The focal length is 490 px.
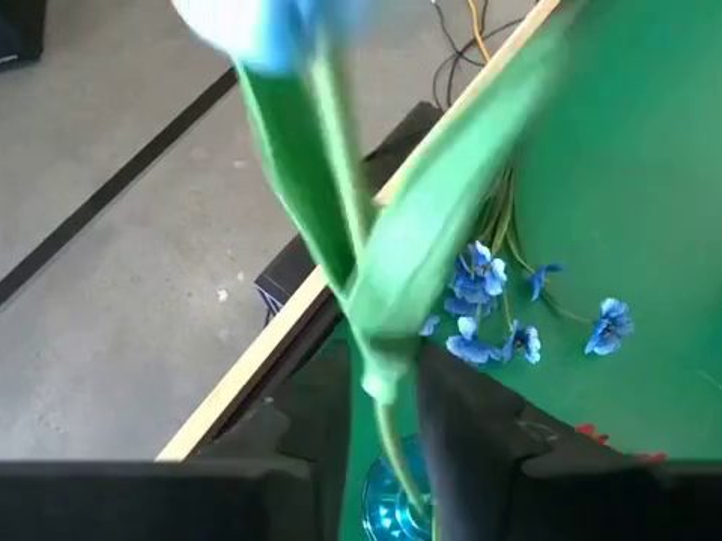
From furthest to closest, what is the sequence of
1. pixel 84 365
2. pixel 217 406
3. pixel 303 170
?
pixel 84 365
pixel 217 406
pixel 303 170

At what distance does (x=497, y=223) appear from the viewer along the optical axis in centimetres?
36.8

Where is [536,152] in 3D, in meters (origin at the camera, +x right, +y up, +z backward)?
(0.141, 0.095, -0.401)

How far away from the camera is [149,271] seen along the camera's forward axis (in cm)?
134.0

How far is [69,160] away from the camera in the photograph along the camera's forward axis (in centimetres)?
155.1

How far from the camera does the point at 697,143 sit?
1.277 feet

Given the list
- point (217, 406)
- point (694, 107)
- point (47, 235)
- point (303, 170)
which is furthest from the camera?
point (47, 235)

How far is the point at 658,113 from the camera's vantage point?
40.5cm

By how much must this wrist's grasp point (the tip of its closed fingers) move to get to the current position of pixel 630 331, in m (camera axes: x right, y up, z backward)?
(0.164, -0.018, -0.202)

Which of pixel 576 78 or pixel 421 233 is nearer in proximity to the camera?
pixel 421 233

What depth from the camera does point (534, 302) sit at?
0.348 meters

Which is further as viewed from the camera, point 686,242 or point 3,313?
point 3,313

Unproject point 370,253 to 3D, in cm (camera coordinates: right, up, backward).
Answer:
(0.2, 0.3, -9.8)

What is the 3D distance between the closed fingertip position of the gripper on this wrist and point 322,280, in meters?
0.245

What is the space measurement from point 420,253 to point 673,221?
34.4cm

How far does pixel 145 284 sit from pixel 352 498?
46.54 inches

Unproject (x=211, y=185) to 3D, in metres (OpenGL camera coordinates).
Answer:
(-0.452, 0.256, -1.450)

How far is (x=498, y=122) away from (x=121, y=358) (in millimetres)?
1336

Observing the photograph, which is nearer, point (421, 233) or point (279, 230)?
point (421, 233)

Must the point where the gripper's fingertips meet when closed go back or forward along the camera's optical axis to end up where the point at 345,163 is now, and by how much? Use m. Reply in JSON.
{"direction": "back", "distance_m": 0.020}

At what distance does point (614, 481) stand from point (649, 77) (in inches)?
18.77

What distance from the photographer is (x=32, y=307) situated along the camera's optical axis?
132.5 centimetres

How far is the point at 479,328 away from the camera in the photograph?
0.335 metres

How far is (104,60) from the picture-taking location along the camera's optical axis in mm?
1742

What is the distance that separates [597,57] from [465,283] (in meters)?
0.268

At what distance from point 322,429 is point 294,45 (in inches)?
2.31

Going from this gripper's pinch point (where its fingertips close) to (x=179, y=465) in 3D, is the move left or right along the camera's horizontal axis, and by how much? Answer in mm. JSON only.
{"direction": "left", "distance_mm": 18}
